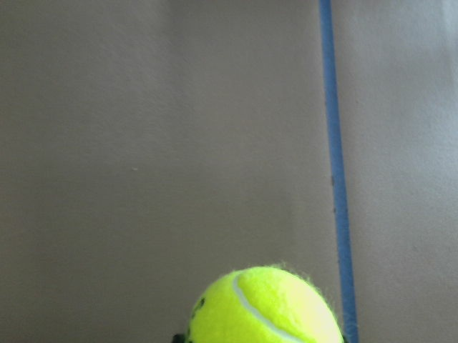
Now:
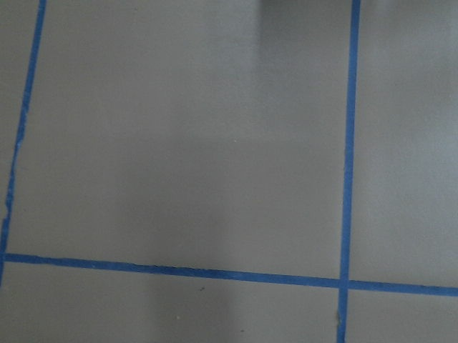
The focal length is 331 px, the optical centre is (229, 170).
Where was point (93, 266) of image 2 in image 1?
out of view
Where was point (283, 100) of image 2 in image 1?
[223, 91]
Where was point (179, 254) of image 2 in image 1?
out of view
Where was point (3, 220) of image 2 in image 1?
out of view
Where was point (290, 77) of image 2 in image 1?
[232, 51]
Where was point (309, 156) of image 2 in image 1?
[276, 192]
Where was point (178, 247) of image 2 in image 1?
out of view
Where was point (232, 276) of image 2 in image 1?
out of view
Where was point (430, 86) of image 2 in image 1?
[431, 75]
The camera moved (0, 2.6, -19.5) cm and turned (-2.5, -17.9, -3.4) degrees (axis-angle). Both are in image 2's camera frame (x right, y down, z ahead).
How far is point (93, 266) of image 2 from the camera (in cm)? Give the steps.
Match in image 1: out of view, so can't triangulate
Depth ≈ 38.5 cm
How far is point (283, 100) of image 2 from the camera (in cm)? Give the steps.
Match in image 1: (223, 91)
Lens distortion: small
Corrected for the turn = (223, 91) rotated by (2.5, 17.9, 3.4) degrees = (335, 74)
Parallax in x = 335 − 283 = 52 px
Pixels from centre = 335 − 229 = 106 px
Depth = (focal length × move right − pixels from centre × move ahead) / parallax = (331 × 0 − 106 × (-19.5)) / 52 = (0 − (-2067)) / 52 = 2067 / 52 = 39.8 cm
